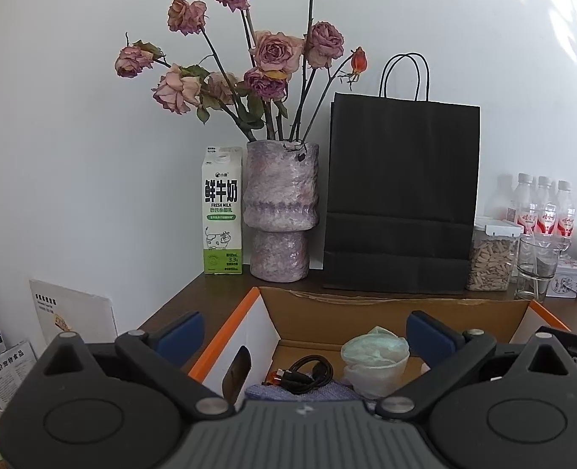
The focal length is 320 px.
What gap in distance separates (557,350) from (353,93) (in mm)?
583

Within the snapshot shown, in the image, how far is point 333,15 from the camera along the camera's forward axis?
53.1cm

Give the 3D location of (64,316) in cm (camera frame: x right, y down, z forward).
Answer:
(-73.1, 26.3, 81.6)

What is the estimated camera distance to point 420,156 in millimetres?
472

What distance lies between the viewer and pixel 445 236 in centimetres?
48.1

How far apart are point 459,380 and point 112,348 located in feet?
0.337

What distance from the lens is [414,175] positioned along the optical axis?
1.572 feet

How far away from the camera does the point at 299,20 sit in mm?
544

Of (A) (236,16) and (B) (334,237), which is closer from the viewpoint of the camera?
(B) (334,237)

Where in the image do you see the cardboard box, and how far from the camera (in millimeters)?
(394,312), 321 millimeters

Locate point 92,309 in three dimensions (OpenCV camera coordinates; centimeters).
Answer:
(-57.7, 21.7, 78.3)

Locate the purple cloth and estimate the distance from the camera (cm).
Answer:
[330,393], 25.4 cm

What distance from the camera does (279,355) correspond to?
12.97 inches

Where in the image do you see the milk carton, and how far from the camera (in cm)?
(223,210), 55.6 cm

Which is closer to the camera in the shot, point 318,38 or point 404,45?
point 318,38

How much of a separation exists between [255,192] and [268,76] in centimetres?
19.4

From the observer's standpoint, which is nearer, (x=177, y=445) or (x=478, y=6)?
(x=177, y=445)

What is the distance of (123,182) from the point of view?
682mm

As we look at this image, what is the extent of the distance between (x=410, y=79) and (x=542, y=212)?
38.9 cm

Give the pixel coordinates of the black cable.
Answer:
(309,371)

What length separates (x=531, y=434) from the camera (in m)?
0.037
